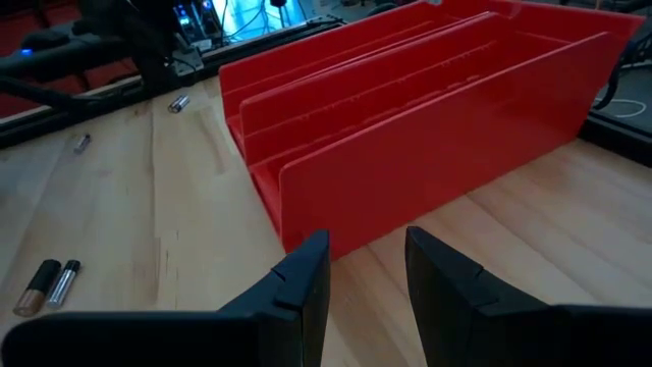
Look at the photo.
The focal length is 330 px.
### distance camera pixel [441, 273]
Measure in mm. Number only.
73

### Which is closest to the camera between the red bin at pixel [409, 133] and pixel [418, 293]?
pixel [418, 293]

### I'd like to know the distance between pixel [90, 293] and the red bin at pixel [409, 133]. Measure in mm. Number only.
279

